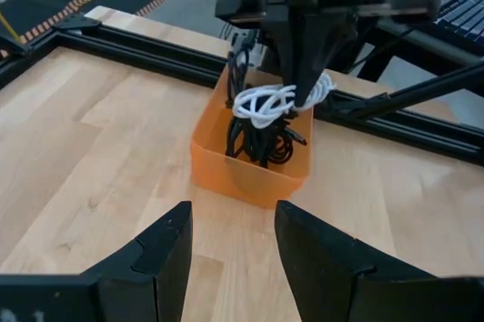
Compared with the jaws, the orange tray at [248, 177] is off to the right.
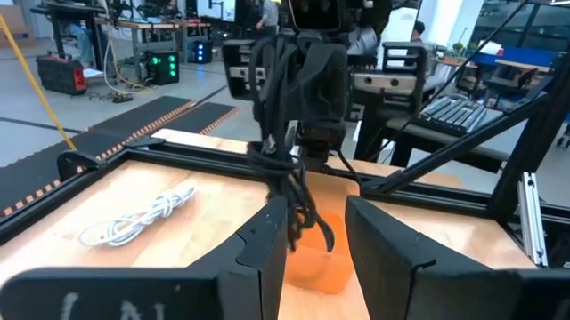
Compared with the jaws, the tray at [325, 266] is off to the right.
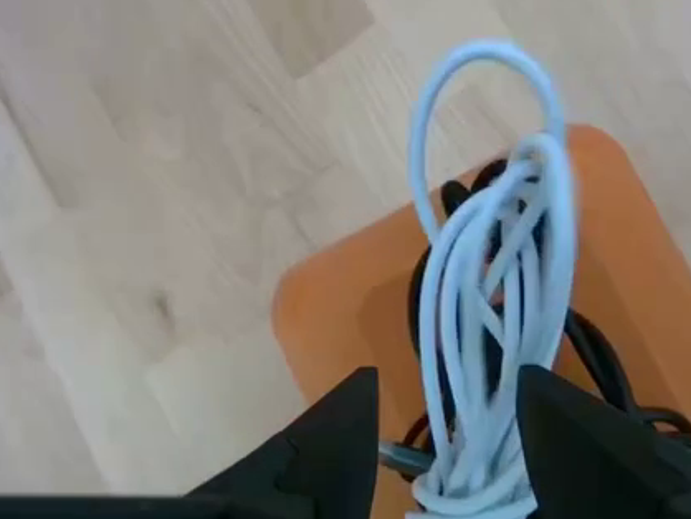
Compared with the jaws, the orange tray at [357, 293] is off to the left.
